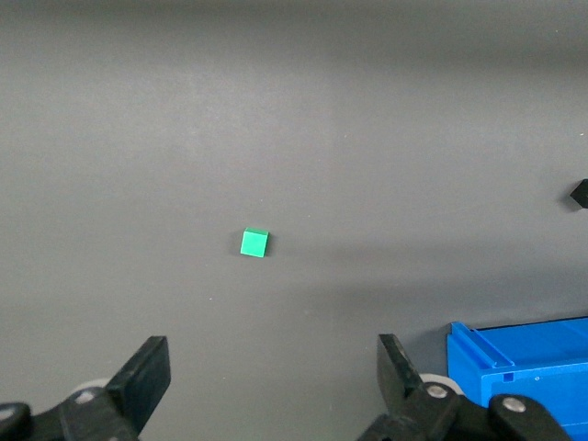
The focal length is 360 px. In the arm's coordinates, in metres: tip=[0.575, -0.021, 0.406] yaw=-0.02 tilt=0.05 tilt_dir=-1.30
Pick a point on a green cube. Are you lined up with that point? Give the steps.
Green cube: at (254, 243)
Where the gripper would land: (287, 229)
Error right in the image ≈ -0.051 m
Error up in the image ≈ -0.020 m
Image right, in the arm's axes = (cos(yaw), sin(yaw)) = (cos(-0.02), sin(-0.02)) = (1.000, -0.020)
Image up, in the arm's axes = (-sin(yaw), cos(yaw)) = (0.020, 1.000)
Move = error right × image right + error up × image up = -0.051 × (1.000, -0.020) + (-0.020) × (0.020, 1.000) = (-0.051, -0.019) m
New position = tip + move = (0.575, -0.021) + (-0.051, -0.019) = (0.524, -0.040) m
Distance to move = √((-0.051)² + (-0.019)²) = 0.054 m
Lined up (within 0.02 m)? 0.054 ≥ 0.02, so no
